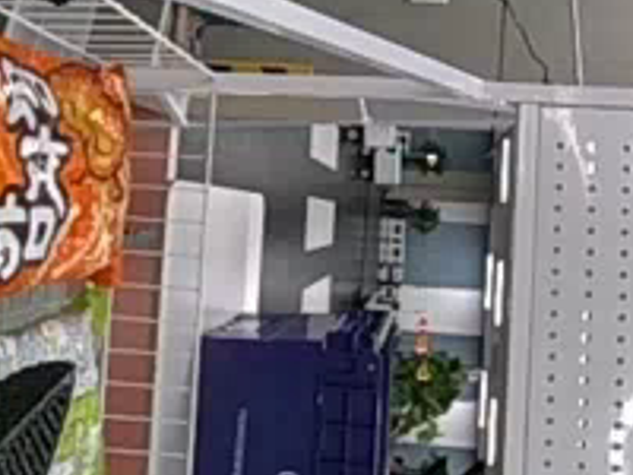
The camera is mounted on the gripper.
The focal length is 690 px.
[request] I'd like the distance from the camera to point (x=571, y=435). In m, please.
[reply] 0.539 m
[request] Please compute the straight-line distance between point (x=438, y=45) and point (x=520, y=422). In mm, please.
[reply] 1768 mm
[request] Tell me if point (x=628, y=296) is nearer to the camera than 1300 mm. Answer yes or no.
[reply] yes
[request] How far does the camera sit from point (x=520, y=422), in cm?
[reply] 54.3 cm
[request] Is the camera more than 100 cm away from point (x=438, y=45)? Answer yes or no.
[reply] yes
